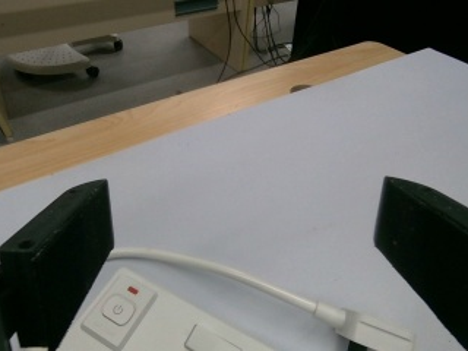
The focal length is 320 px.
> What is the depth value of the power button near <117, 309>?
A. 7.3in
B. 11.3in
A.
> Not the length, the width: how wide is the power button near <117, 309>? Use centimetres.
1.8cm
